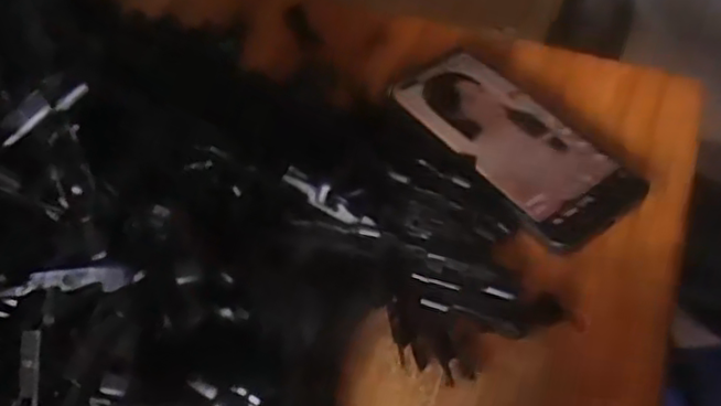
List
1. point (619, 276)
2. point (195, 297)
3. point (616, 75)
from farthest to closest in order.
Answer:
point (616, 75)
point (619, 276)
point (195, 297)

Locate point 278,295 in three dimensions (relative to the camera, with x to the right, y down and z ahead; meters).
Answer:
(-0.039, 0.044, 0.342)

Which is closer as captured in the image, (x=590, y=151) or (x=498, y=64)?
(x=590, y=151)

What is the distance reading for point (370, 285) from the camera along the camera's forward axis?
1.213 ft

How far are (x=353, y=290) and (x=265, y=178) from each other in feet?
0.239

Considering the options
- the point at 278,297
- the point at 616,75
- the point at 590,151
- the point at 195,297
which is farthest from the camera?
the point at 616,75

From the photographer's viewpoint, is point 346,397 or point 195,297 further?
point 346,397

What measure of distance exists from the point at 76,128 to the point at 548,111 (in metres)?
0.291

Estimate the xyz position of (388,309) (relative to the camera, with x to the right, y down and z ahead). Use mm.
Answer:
(15, 56, 374)

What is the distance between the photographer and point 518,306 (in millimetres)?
366

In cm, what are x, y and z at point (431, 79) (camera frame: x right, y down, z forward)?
(4.7, -8.1, 47.2)

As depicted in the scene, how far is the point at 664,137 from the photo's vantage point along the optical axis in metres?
0.439

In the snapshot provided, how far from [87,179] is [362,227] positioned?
0.429ft

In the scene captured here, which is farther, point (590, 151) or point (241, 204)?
point (590, 151)

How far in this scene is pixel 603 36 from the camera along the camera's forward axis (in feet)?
2.733

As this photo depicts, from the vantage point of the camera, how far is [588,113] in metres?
0.462

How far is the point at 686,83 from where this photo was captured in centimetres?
46.2

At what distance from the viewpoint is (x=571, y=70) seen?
0.486 m

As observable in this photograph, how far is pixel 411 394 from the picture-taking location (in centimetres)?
34.7

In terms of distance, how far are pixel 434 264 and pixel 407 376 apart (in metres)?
0.061

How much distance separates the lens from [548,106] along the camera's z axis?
46.3cm

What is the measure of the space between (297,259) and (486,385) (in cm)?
11.2

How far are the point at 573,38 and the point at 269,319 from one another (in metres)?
0.645
